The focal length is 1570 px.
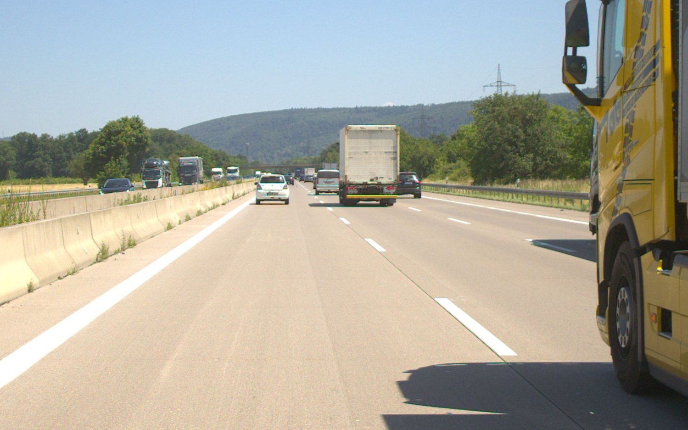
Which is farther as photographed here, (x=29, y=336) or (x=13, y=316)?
(x=13, y=316)

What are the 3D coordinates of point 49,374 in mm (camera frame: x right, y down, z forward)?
(-2215, 1194, 11817)

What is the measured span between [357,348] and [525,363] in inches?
66.7

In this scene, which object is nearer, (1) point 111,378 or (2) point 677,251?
(2) point 677,251

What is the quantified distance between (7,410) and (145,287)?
10667mm

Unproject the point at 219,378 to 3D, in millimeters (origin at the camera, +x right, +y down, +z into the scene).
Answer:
(-920, 1203, 11646)

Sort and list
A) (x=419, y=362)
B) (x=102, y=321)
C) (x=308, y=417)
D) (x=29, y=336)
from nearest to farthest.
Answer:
(x=308, y=417) → (x=419, y=362) → (x=29, y=336) → (x=102, y=321)

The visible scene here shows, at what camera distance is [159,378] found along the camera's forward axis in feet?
38.0

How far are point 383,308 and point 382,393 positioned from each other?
6.66 meters

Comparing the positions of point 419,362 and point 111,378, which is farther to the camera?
point 419,362

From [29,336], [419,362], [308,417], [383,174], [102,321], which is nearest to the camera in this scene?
[308,417]

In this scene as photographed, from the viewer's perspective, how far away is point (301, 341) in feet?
46.7

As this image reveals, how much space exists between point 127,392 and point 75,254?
1298cm

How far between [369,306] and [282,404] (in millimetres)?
7759

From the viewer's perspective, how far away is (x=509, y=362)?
41.8ft

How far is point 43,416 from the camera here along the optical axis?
9.79m

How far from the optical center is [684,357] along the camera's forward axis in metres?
9.55

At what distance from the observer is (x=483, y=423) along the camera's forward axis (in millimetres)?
9628

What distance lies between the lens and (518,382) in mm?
11507

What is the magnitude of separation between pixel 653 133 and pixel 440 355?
3.49 metres

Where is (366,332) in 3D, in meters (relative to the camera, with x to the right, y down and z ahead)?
(0.21, 1.11, 15.06)

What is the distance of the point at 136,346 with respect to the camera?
1367 cm

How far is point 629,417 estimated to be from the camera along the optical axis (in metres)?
9.84
